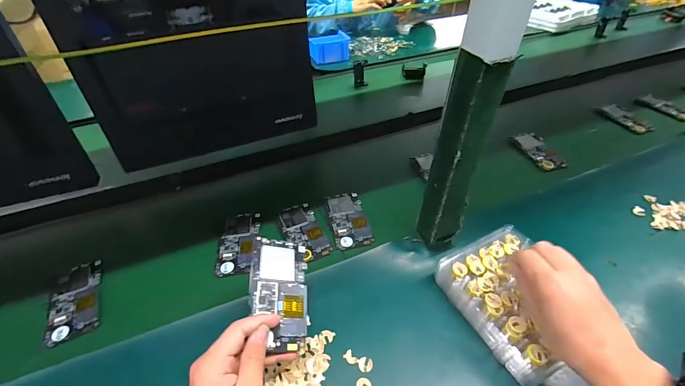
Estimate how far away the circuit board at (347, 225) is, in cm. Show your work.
Edges: (342, 194), (357, 247)
Actual span: about 9.7 cm
Span in the image = sqrt((357 - 342)^2 + (247 - 194)^2) = 55 px
Focal length: about 340 px
Distance from the camera = focal length * actual span / span in the image = 340 * 9.7 / 55 = 60.0 cm
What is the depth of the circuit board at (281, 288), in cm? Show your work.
Edges: (275, 239), (278, 354)
Actual span: about 13.2 cm
Span in the image = sqrt((278 - 275)^2 + (354 - 239)^2) = 115 px
Distance from the camera = focal length * actual span / span in the image = 340 * 13.2 / 115 = 39.0 cm
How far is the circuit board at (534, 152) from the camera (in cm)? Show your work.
Edges: (519, 134), (559, 169)
Actual span: about 11.6 cm
Span in the image = sqrt((559 - 519)^2 + (169 - 134)^2) = 53 px
Distance from the camera = focal length * actual span / span in the image = 340 * 11.6 / 53 = 74.4 cm
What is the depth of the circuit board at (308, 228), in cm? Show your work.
Edges: (289, 208), (317, 258)
Actual span: about 9.8 cm
Span in the image = sqrt((317 - 289)^2 + (258 - 208)^2) = 57 px
Distance from the camera = focal length * actual span / span in the image = 340 * 9.8 / 57 = 58.5 cm
